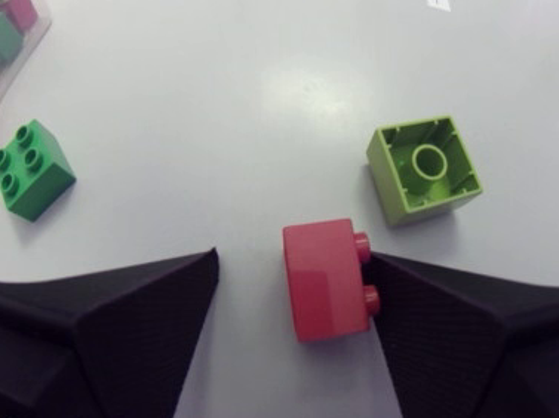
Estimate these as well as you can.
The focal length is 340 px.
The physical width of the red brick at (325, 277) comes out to 1.9 cm.
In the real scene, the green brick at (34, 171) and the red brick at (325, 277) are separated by 11.9 cm, point to point.
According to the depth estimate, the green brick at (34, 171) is 10.9 cm from the camera.
